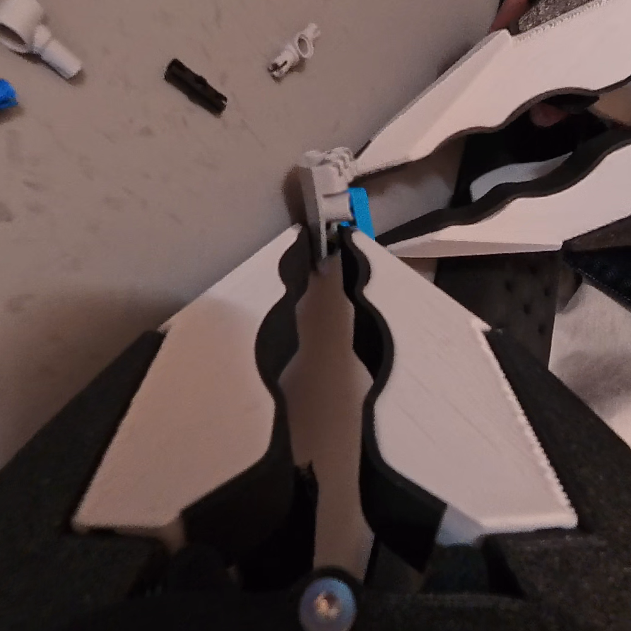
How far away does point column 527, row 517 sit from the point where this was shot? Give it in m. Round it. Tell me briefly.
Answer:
Point column 527, row 517 appears at a camera distance of 0.07m.
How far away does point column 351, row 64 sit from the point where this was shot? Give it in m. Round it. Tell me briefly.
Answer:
Point column 351, row 64 appears at a camera distance of 0.17m.
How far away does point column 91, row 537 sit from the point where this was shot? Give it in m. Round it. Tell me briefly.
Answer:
Point column 91, row 537 appears at a camera distance of 0.07m.
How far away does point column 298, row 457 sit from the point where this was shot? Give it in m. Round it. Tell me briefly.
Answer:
Point column 298, row 457 appears at a camera distance of 0.16m.
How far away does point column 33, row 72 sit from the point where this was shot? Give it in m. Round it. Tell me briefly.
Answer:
Point column 33, row 72 appears at a camera distance of 0.10m.
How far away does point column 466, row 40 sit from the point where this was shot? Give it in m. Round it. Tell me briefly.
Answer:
Point column 466, row 40 appears at a camera distance of 0.24m.
